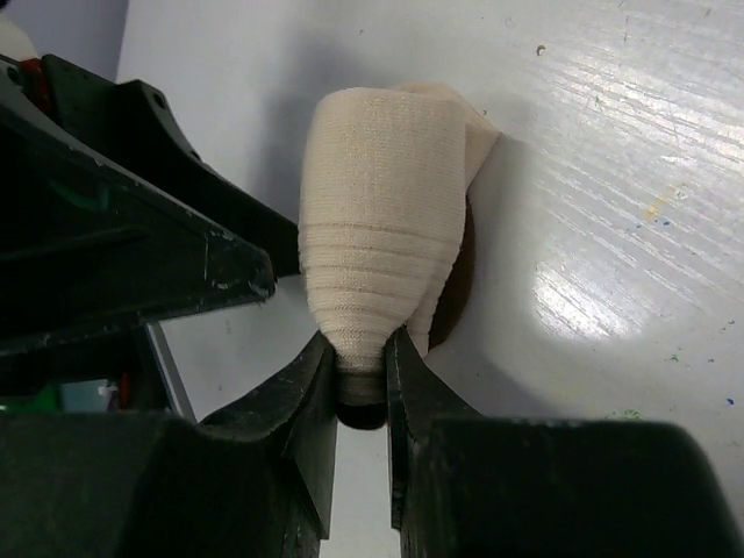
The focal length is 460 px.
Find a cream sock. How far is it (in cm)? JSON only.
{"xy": [393, 156], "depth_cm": 12.1}
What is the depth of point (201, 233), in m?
0.122
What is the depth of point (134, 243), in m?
0.122
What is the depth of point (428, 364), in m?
0.158
